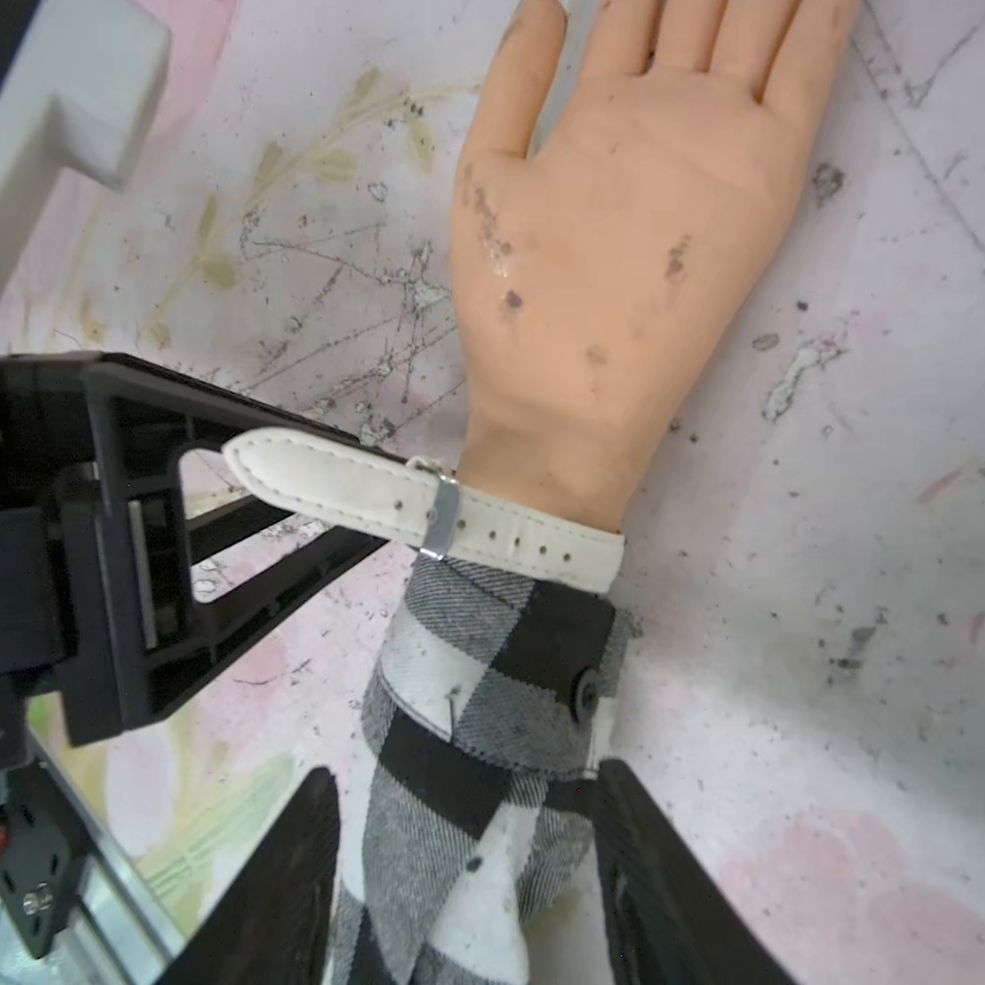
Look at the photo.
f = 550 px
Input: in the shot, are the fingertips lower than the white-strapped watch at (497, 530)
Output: yes
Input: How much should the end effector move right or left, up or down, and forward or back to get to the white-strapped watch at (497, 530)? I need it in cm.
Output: 0.8 cm right / 2.6 cm up / 4.0 cm forward
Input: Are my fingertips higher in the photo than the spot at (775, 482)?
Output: no
